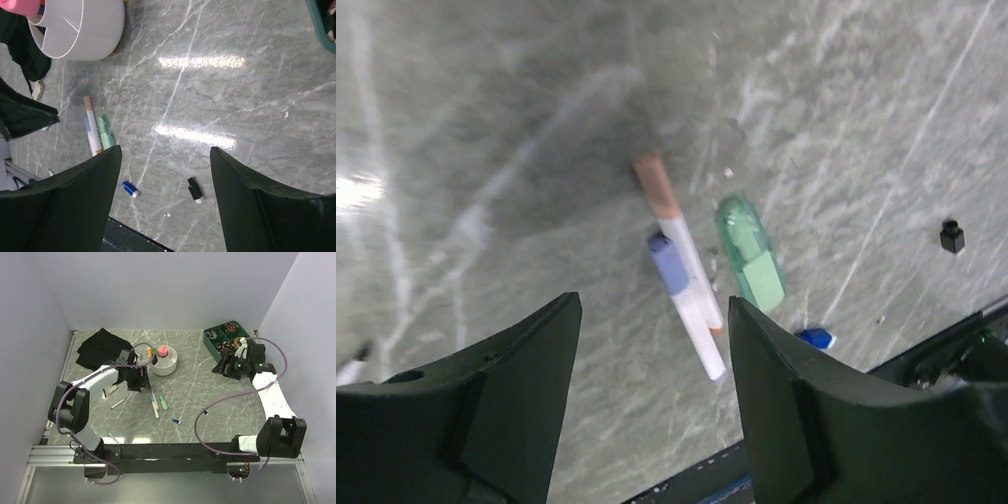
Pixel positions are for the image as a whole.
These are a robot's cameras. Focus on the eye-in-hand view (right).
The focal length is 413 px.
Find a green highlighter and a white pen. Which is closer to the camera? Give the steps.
Green highlighter: at (751, 256), depth ~ 22.9 cm
White pen: at (683, 237), depth ~ 20.3 cm
Depths: 20.3 < 22.9
Closer: white pen
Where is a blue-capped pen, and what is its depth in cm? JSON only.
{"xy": [671, 262], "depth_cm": 20.6}
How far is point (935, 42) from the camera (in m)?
0.228
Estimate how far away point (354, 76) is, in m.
0.125
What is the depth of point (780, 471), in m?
0.078
